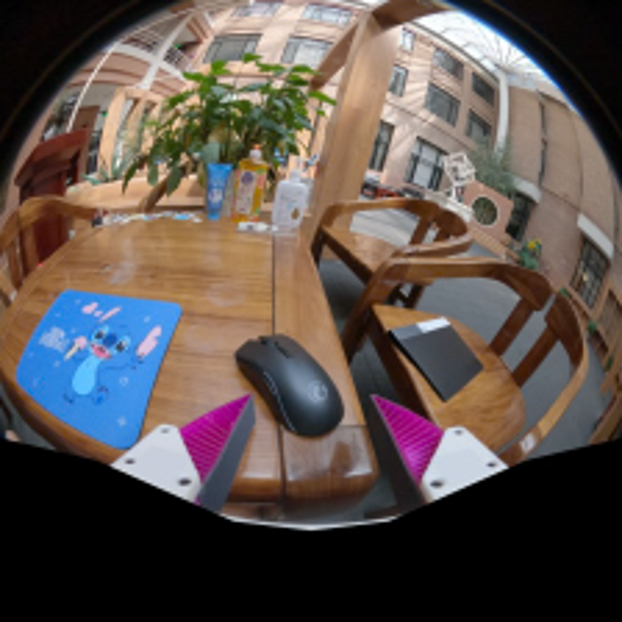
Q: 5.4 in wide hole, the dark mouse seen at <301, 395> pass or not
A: Yes
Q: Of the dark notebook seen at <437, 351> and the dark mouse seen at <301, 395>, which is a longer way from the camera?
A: The dark notebook
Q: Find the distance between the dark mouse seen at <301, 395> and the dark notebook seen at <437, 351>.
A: About 53.4 cm
